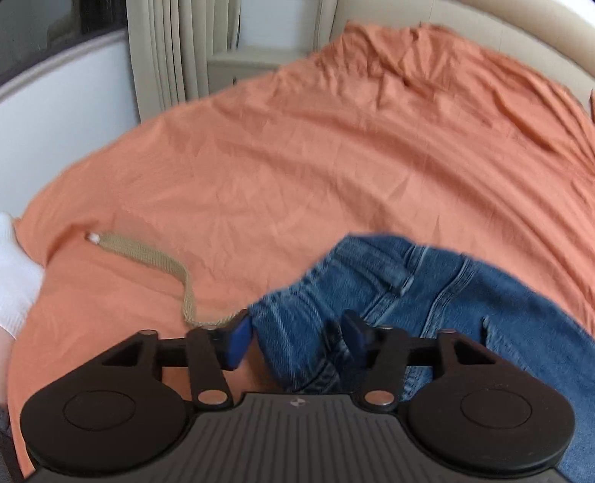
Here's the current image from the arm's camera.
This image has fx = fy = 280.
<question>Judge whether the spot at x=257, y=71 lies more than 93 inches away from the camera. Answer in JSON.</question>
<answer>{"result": false}</answer>
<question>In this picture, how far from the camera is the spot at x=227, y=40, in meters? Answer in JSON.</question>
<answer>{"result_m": 1.12}</answer>
